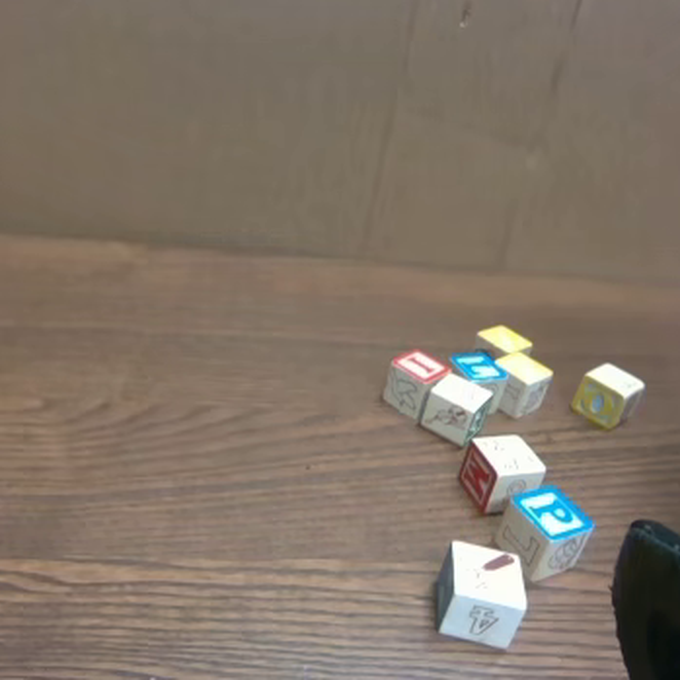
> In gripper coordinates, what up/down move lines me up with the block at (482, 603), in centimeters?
The gripper should go 14.6 centimeters down.
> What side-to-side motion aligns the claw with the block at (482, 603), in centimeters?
Close to 8.7 centimeters right.
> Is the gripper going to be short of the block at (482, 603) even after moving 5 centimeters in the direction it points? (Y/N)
Y.
